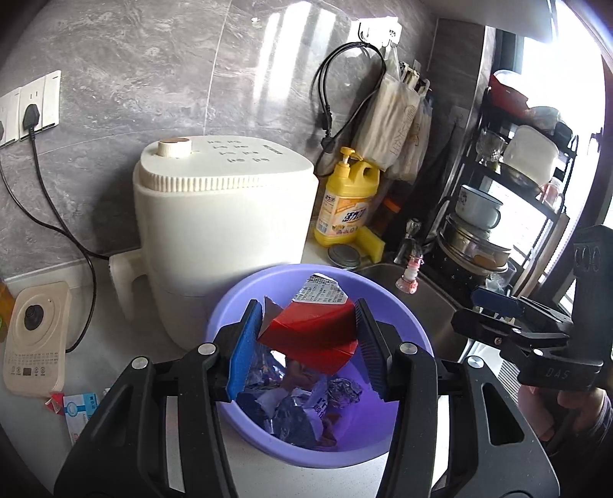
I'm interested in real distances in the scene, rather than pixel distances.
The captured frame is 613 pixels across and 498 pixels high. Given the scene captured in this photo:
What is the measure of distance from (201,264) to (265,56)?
356mm

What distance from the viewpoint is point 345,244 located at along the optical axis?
0.586 metres

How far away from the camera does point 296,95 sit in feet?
1.257

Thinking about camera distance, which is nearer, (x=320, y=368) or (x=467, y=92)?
(x=320, y=368)

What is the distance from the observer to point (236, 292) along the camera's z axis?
0.642 ft

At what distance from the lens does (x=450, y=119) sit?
1.653ft

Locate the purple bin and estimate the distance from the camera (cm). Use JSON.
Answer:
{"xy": [238, 306], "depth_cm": 19.4}

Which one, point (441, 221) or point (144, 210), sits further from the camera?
point (441, 221)

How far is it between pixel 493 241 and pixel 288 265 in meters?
0.526

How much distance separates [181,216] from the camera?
0.554ft

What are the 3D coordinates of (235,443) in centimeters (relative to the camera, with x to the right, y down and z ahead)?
(-8.4, 23.7, 19.9)

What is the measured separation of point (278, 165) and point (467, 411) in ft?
0.762

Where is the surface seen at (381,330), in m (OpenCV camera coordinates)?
(0.032, 0.036, 0.092)

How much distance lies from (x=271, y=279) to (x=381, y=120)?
1.418 feet

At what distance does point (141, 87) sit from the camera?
22.3 cm

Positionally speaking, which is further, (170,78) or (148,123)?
(148,123)

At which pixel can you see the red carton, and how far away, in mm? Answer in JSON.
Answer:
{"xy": [314, 337], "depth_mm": 110}

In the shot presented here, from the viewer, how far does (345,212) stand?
0.532 meters

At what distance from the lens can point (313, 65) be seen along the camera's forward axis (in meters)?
0.357
